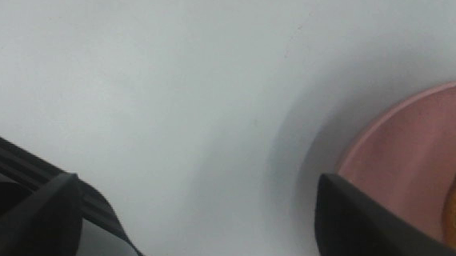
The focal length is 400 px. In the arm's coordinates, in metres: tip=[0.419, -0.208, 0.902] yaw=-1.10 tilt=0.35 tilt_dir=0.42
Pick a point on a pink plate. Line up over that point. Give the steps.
Pink plate: pixel (400, 162)
Spot straight below the gripper: (190, 140)
Gap right in the image ≈ 0.136 m
Gap up in the image ≈ -0.012 m
Image right, in the arm's axes = (cos(yaw), sin(yaw)) = (cos(-1.10), sin(-1.10)) = (0.454, -0.891)
Image up, in the arm's axes = (-sin(yaw), cos(yaw)) = (0.891, 0.454)
Move = gap right · image right + gap up · image up = 0.136 · (0.454, -0.891) + (-0.012) · (0.891, 0.454) = (0.051, -0.127) m
Goal = tip + move = (0.419, -0.208) + (0.051, -0.127) = (0.470, -0.335) m
Length of the move = √(0.051² + (-0.127)²) = 0.137 m
Lined up already (within 0.02 m)? 0.137 ≥ 0.02, so no
